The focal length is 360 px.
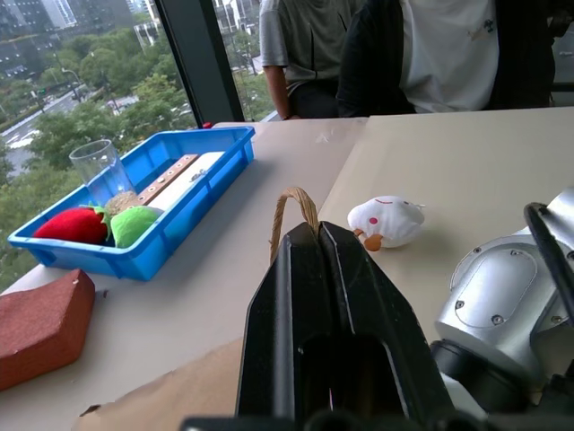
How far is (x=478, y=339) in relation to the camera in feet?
0.540

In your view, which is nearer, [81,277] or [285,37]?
[81,277]

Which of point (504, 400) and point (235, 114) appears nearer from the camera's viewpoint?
point (504, 400)

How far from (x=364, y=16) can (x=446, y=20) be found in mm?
184

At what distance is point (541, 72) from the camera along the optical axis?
815 millimetres

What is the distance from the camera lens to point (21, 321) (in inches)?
14.28

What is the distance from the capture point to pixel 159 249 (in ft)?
1.441

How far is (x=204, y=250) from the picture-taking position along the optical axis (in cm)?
45.9

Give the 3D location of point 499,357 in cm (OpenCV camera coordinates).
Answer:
(9.9, 6.5, 16.0)

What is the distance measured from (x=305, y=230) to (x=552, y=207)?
16.1 centimetres

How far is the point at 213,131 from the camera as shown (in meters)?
0.658

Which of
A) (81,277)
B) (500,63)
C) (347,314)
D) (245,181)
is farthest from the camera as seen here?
(500,63)

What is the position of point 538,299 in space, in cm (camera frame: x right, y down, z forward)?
(11.8, 3.8, 16.0)

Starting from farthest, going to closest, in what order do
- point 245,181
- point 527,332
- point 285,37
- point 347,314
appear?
1. point 285,37
2. point 245,181
3. point 527,332
4. point 347,314

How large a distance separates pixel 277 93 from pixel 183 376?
1.053 metres

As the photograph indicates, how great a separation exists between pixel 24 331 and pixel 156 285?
0.132m

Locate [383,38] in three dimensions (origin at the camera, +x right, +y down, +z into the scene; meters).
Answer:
(0.234, -0.417, 0.817)

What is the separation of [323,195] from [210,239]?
167mm

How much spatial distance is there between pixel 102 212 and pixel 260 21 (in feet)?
2.895

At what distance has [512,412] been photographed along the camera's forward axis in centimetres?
16.2

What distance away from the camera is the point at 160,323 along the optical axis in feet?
1.229

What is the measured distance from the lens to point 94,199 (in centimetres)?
53.7
